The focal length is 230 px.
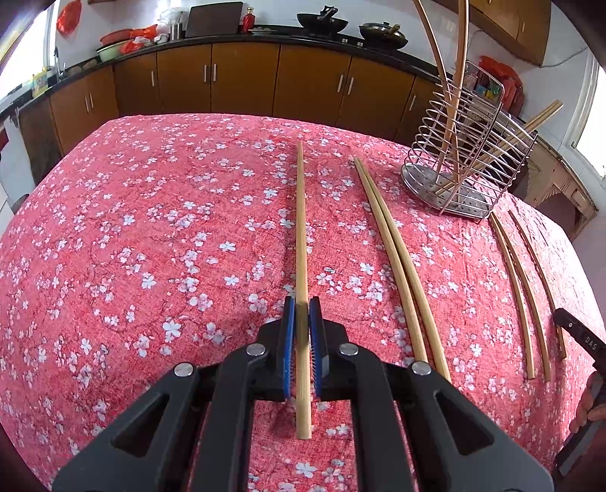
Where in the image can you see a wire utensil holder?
[466, 159]

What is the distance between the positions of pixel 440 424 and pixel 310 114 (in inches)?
55.38

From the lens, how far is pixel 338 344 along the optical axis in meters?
0.080

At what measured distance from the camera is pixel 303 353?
0.108 meters

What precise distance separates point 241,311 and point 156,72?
1.572 meters

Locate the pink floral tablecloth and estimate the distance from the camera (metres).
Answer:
(151,246), 0.138 metres

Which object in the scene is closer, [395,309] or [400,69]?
[395,309]

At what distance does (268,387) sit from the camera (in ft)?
0.202

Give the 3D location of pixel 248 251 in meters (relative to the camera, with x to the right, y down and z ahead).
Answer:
(-0.035, 0.004, 0.150)

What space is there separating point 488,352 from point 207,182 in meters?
0.273

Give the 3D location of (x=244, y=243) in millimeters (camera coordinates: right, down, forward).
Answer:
(-39, -1, 154)

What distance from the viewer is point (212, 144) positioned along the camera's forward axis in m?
0.232

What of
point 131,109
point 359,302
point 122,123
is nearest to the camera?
point 359,302

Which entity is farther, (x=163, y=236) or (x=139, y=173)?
(x=139, y=173)

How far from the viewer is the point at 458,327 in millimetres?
135

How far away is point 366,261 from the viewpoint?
161mm

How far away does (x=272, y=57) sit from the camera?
3.026 ft

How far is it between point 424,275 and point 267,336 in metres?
0.131

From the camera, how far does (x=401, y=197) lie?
0.223m

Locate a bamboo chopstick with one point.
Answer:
(300, 226)
